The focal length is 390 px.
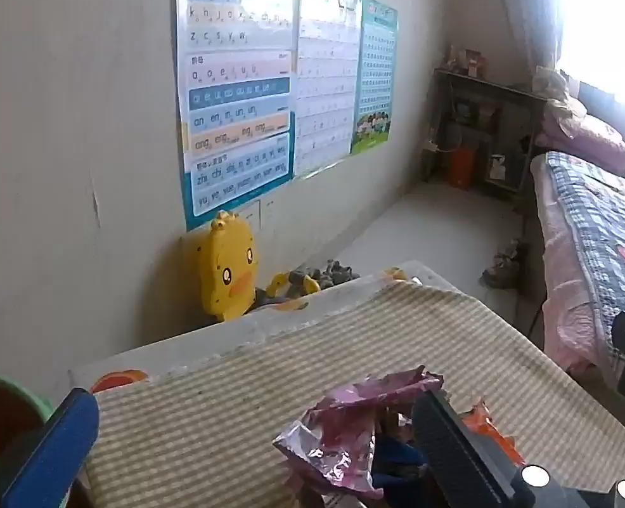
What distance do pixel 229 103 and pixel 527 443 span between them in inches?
30.06

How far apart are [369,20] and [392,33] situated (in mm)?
240

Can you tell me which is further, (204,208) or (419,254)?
(419,254)

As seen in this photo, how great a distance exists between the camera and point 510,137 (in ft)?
7.29

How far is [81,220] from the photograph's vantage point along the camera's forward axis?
53.1 cm

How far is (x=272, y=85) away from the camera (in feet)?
2.78

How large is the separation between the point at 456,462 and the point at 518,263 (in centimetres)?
158.7

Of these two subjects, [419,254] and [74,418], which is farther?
[419,254]

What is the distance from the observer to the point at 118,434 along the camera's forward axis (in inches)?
11.90

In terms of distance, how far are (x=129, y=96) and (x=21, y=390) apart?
463 millimetres

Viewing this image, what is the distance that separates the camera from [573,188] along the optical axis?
3.680ft

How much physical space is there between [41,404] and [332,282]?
0.98m

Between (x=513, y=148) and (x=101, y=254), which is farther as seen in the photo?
(x=513, y=148)

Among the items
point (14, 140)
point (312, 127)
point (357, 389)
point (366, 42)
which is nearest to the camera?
point (357, 389)

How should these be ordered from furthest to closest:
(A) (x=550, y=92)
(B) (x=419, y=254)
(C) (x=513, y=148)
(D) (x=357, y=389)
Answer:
(C) (x=513, y=148) > (A) (x=550, y=92) > (B) (x=419, y=254) > (D) (x=357, y=389)

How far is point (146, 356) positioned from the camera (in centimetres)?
39.5

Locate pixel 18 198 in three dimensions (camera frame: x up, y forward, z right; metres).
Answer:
(0.087, 0.421, -0.397)

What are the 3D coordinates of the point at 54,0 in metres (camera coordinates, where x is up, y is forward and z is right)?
(0.357, 0.356, -0.326)

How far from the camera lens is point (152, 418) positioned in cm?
32.5

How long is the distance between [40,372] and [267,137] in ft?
2.30

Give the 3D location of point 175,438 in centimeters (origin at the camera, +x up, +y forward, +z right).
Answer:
(-16.8, 31.1, -12.1)

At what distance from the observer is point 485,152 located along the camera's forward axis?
2266 mm

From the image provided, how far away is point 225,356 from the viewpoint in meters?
0.41
